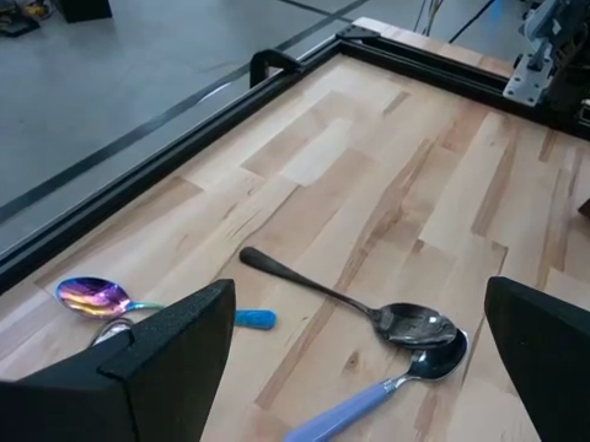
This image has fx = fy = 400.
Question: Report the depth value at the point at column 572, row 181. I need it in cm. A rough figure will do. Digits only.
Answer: 48

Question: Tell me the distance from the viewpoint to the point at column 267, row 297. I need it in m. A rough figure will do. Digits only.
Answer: 0.35

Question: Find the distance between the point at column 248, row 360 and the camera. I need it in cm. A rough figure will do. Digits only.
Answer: 31

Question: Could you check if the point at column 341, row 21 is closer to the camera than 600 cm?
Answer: yep

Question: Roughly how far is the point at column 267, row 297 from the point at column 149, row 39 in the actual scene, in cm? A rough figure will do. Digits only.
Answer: 273

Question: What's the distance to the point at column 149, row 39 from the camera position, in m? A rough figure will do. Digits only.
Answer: 2.61

